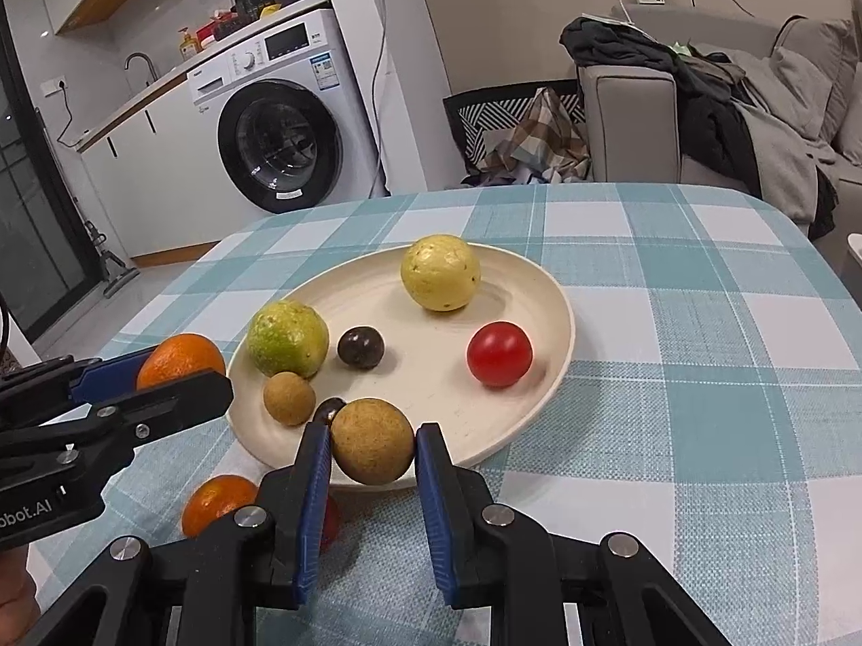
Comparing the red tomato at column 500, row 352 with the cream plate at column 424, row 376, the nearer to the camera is the red tomato.
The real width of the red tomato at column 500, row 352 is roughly 3.1 cm.
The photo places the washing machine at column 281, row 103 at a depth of 112.1 cm.
